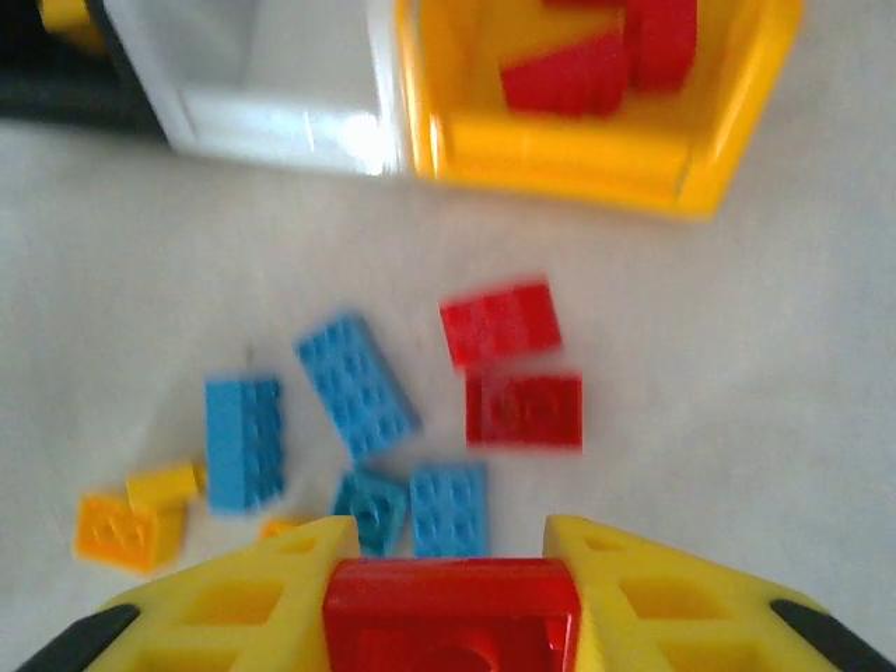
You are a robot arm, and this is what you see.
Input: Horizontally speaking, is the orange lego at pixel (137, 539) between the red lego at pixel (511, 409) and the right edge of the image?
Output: no
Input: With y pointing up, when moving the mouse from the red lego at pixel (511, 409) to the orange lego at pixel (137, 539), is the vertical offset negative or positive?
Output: negative
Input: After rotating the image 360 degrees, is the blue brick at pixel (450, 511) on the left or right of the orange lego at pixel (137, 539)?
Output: right
